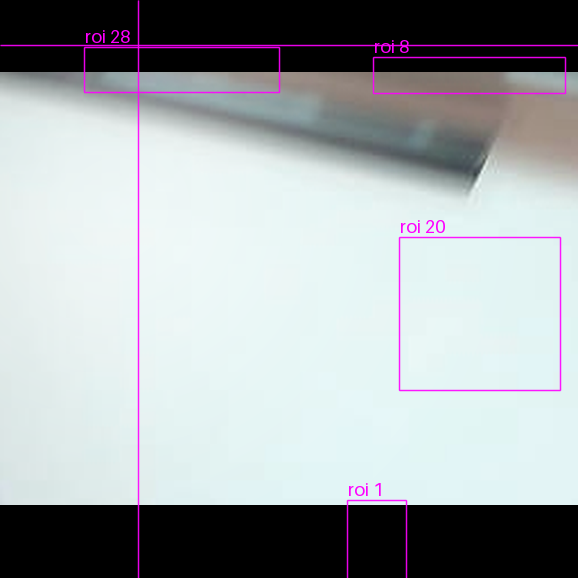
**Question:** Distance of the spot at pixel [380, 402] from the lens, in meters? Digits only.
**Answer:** 0.481

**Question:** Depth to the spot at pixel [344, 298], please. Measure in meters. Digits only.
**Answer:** 0.530

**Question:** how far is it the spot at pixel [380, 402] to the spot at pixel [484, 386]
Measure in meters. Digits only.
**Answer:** 0.050

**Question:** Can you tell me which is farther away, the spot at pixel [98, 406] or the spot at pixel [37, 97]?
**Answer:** spot at pixel [37, 97]

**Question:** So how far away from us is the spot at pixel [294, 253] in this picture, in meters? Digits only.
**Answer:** 0.554

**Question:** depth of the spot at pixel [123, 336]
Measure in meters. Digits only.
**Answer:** 0.512

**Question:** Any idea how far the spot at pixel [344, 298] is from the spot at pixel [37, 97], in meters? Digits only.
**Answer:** 0.266

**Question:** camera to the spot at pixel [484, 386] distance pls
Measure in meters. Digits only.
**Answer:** 0.487

